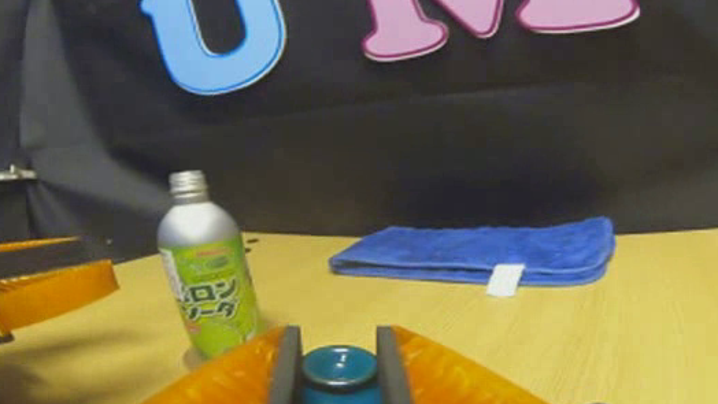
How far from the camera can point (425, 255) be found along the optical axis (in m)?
0.52

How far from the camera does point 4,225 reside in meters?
0.73

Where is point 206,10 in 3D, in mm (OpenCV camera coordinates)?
(-262, -379, 612)

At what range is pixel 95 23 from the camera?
2.356ft

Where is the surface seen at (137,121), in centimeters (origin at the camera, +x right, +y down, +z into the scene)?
(-47.2, -19.5, 78.1)

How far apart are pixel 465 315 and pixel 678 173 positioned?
1.159ft

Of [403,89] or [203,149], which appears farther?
[203,149]

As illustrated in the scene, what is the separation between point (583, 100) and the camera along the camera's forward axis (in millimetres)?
440

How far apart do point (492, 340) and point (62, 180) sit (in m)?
0.98

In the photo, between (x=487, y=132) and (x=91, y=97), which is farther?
(x=91, y=97)

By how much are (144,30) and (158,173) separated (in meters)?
0.35

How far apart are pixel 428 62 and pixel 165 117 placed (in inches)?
20.94

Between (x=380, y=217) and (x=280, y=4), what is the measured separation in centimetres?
41.0

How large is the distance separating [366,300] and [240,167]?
0.40 meters

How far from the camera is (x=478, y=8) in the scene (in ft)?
1.46

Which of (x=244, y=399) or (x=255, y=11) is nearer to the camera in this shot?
(x=244, y=399)

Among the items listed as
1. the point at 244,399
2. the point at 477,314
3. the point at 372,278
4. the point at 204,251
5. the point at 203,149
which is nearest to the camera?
the point at 244,399

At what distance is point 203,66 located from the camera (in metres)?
0.66

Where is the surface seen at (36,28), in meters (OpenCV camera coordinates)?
(-0.863, -0.531, 0.739)

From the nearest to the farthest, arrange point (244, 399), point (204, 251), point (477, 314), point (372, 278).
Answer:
point (244, 399) → point (204, 251) → point (477, 314) → point (372, 278)

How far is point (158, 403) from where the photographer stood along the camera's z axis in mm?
83

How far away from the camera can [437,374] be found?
108 mm

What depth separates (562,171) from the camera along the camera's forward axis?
49.4 centimetres
